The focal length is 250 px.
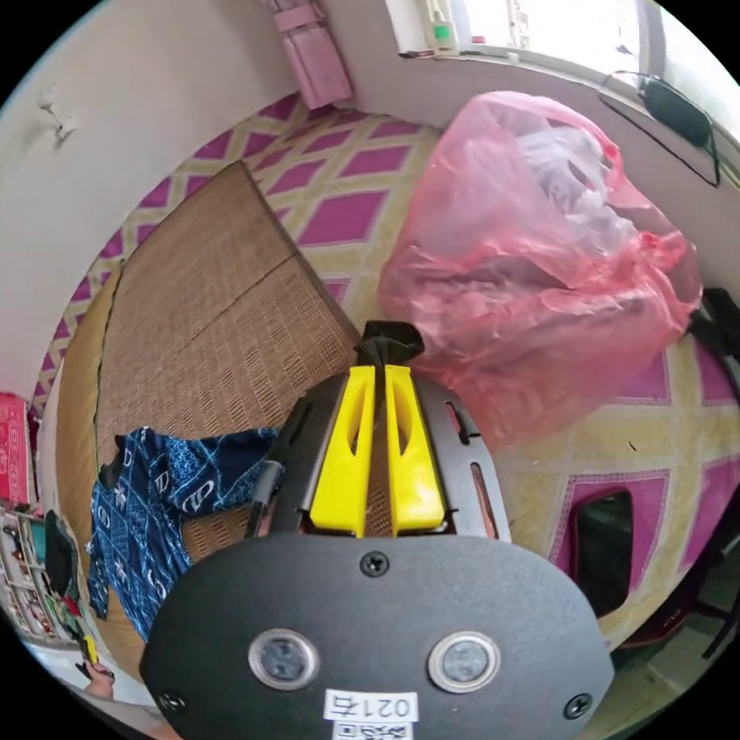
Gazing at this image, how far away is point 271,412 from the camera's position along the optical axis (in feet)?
1.14

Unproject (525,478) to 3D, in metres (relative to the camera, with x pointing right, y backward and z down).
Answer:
(0.181, -0.248, 0.128)

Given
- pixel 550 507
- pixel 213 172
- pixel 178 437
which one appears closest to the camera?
pixel 550 507

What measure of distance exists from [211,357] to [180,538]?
1.069 ft

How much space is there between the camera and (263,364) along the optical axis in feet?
1.25

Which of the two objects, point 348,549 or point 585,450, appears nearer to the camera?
point 348,549

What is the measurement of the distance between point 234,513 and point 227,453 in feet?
0.28

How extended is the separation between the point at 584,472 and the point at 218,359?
584mm

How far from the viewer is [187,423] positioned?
1.240 ft

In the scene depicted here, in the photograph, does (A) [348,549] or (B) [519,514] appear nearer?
(A) [348,549]

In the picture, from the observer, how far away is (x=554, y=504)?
0.23 metres

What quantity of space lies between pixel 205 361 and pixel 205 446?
170 mm

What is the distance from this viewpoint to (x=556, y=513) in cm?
22.1

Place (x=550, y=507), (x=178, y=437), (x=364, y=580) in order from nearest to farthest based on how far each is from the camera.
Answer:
1. (x=364, y=580)
2. (x=550, y=507)
3. (x=178, y=437)

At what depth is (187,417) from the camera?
0.38m

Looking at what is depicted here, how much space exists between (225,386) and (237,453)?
129 mm

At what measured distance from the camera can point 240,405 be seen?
365 mm

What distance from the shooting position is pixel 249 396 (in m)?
0.37

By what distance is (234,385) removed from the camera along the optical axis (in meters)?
0.38

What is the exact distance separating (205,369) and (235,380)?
91 mm

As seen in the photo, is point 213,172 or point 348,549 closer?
point 348,549

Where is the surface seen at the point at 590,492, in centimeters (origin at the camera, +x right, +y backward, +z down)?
(26.8, -21.5, 15.1)

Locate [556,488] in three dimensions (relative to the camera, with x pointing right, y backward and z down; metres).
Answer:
(0.220, -0.232, 0.141)
